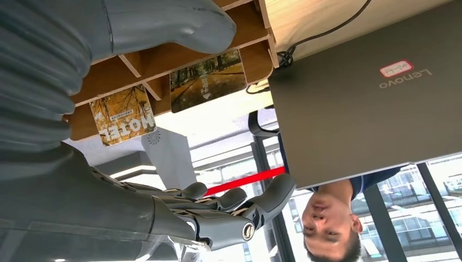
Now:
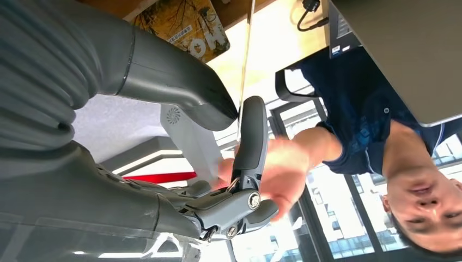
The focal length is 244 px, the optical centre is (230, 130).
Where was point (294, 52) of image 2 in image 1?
[250, 104]
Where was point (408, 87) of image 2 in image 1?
[292, 161]
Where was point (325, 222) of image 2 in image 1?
[296, 251]
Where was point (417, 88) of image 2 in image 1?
[296, 162]
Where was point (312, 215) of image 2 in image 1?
[284, 244]
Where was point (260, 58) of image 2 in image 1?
[220, 107]
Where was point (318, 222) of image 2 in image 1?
[290, 251]
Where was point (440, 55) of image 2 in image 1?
[315, 142]
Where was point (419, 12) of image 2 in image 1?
[314, 105]
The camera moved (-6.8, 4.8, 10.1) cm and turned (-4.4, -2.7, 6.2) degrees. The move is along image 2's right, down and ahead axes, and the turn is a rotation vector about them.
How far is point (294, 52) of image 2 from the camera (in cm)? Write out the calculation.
Same point in image 1: (250, 104)
Lens distortion: small
Corrected for the turn = (250, 104) rotated by (4.4, 2.7, -6.2) degrees = (258, 82)
Disparity in x = 258 - 294 = -36 px
Pixels from centre = 258 - 230 = 28 px
Depth = (focal length * move right - pixels from centre * move ahead) / disparity = (244 * (-6.8) - 28 * 10.1) / (-36) = (-1659.2 - 282.8) / (-36) = -1942 / (-36) = 53.9 cm
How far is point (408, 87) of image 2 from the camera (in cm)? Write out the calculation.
Same point in image 1: (292, 161)
Lens distortion: small
Corrected for the turn = (292, 161) rotated by (4.4, 2.7, -6.2) degrees = (306, 135)
Disparity in x = 306 - 408 = -102 px
Pixels from centre = 306 - 230 = 76 px
Depth = (focal length * move right - pixels from centre * move ahead) / disparity = (244 * (-6.8) - 76 * 10.1) / (-102) = (-1659.2 - 767.6) / (-102) = -2426.8 / (-102) = 23.8 cm
